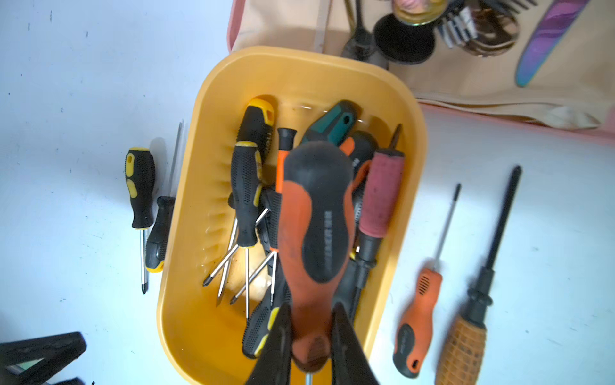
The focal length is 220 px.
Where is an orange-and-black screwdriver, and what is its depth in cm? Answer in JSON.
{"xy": [317, 215], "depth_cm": 6.4}
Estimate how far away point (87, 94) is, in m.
0.258
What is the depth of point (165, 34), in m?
0.235
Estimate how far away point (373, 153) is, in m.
0.159
